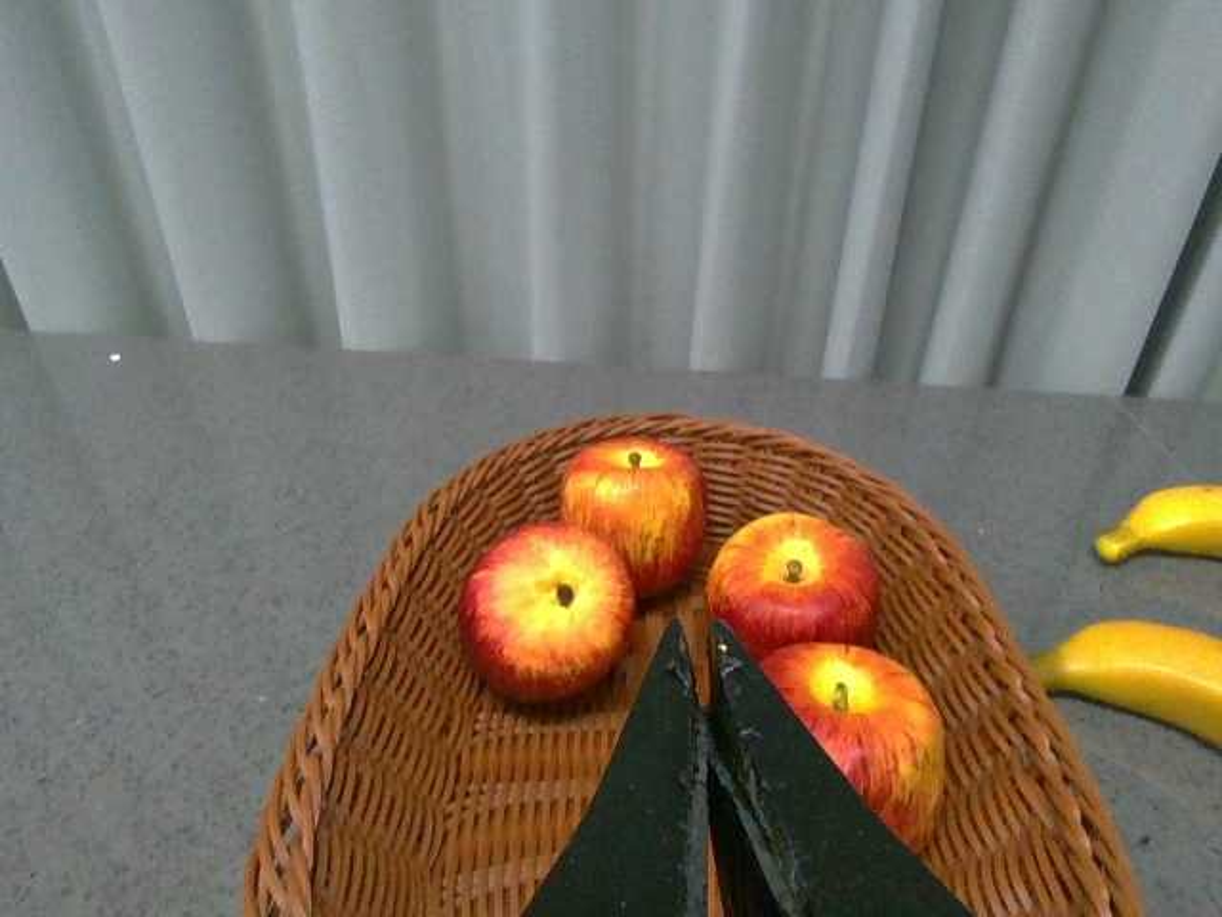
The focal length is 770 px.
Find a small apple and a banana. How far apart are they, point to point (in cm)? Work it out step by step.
Small apple: at (545, 602), depth ≈ 27.7 cm
Banana: at (1156, 669), depth ≈ 31.5 cm
Gap in the image plane ≈ 25.4 cm
Depth gap = 31.5 − 27.7 = 3.8 cm
Total distance = √(gap in the image plane² + depth gap²) = √(25.4² + 3.8²) = 25.7 cm
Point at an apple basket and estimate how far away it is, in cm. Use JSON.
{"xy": [426, 797], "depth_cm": 26.4}
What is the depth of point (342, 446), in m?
0.516
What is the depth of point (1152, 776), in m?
0.302
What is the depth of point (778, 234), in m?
0.596
